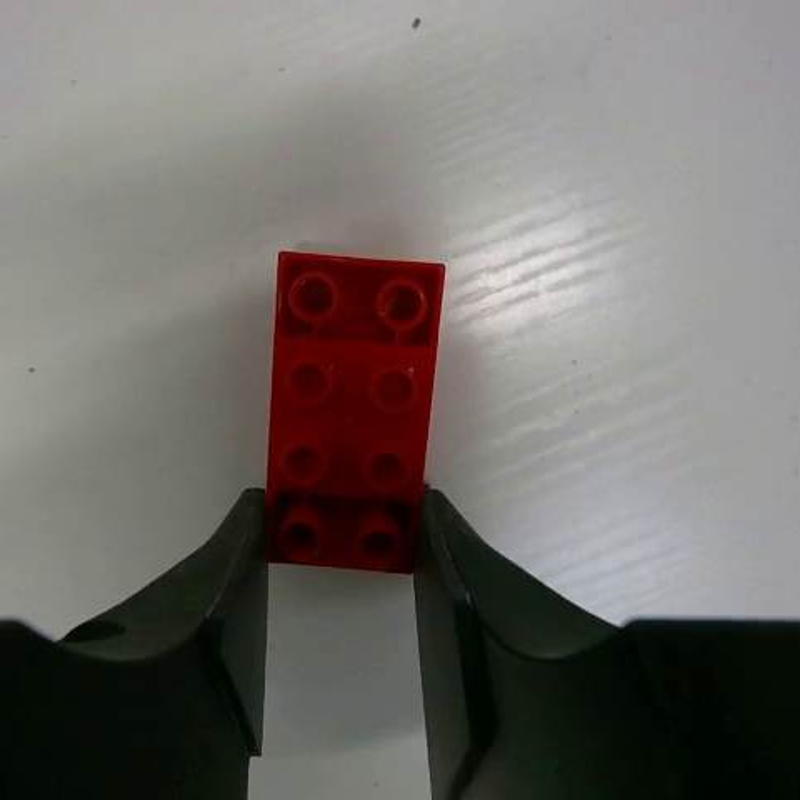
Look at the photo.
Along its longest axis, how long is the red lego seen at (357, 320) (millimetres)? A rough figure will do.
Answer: approximately 62 mm
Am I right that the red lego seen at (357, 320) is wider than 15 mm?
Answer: yes
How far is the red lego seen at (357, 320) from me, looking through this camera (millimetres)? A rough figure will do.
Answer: approximately 128 mm
